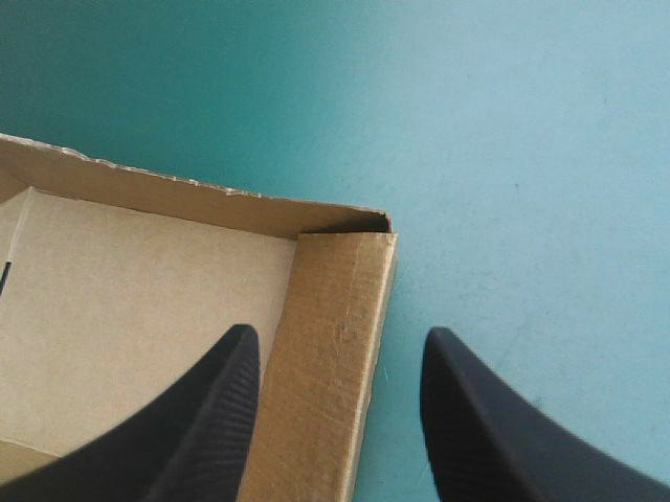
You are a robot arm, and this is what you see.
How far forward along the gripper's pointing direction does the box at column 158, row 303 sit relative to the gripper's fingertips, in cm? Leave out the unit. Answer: 20.2
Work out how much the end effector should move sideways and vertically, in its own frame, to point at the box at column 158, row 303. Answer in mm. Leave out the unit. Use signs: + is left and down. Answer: 119, 97
